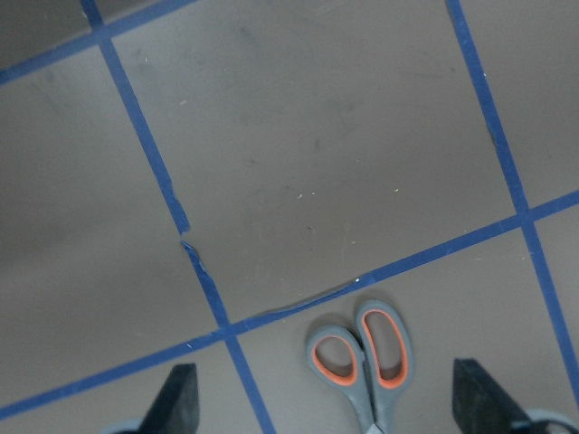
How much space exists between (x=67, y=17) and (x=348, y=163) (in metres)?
0.225

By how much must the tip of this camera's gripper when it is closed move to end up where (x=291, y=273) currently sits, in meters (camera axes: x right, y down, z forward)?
(-0.011, -0.016, 0.156)

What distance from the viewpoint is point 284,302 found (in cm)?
31.9

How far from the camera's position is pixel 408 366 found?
1.055 ft

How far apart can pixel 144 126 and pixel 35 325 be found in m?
0.176

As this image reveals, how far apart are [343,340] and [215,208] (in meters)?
0.138

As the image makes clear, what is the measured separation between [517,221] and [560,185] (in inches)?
1.60

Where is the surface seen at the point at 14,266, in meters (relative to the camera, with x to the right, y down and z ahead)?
(-0.209, 0.036, 0.316)

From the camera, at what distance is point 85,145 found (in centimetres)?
30.6

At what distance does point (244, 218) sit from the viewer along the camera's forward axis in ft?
1.022

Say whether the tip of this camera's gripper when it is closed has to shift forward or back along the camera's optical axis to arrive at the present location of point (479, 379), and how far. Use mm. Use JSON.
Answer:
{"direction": "back", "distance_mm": 33}

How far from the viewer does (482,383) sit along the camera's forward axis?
0.125 meters

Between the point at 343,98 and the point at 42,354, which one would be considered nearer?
the point at 343,98

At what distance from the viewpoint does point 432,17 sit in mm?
294

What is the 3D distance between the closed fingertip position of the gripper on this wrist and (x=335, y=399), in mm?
188

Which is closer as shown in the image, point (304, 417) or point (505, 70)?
point (505, 70)

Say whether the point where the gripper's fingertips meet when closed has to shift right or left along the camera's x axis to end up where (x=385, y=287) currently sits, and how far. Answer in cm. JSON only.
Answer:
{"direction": "right", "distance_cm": 6.0}

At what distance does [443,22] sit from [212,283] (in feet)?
0.827

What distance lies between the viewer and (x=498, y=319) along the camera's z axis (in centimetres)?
31.9

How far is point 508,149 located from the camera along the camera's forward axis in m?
0.304

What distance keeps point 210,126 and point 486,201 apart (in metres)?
0.209

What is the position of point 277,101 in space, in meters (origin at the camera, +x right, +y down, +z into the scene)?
(-0.010, -0.084, 0.302)

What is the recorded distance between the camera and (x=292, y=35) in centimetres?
29.6

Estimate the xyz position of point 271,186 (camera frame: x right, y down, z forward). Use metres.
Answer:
(-0.014, -0.023, 0.309)

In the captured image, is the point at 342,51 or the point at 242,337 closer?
the point at 342,51
